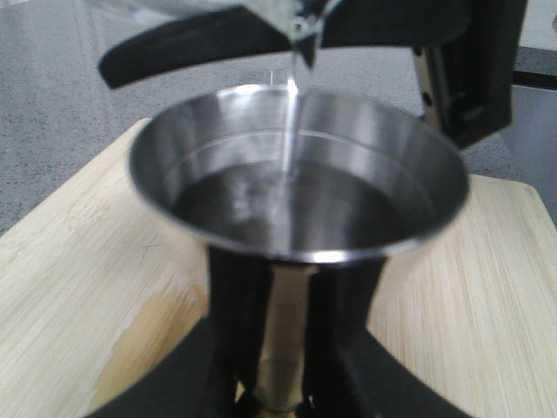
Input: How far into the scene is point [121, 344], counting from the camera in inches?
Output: 6.5
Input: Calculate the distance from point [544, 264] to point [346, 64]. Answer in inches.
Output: 14.2
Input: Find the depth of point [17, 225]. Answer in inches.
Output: 8.4
